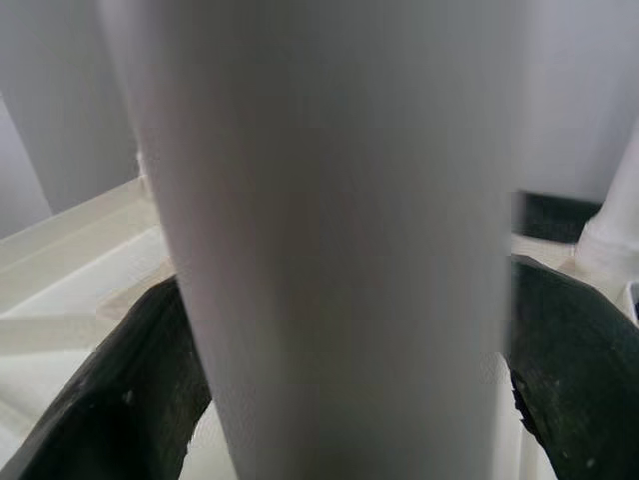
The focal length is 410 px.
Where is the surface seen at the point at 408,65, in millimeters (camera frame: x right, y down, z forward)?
(11, -21, 51)

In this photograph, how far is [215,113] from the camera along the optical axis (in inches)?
2.04

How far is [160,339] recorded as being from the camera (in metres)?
0.065

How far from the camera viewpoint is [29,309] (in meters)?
0.307

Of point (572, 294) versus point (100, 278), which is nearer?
point (572, 294)

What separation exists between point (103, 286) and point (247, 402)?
31.6cm

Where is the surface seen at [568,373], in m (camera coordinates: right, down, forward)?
(0.040, 0.022, 0.065)

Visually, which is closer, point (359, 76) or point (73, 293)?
point (359, 76)

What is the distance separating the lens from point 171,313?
6.8 centimetres

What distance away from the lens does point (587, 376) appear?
0.062m

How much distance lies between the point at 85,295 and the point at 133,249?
70 mm

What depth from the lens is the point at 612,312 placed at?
0.205 feet

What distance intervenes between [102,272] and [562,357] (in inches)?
14.44

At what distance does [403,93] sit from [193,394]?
5.9 centimetres

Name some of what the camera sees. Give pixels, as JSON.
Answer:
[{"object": "leg", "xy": [329, 251]}]

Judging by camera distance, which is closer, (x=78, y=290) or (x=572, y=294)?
(x=572, y=294)

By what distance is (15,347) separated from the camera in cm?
26.7

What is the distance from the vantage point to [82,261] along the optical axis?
0.361m
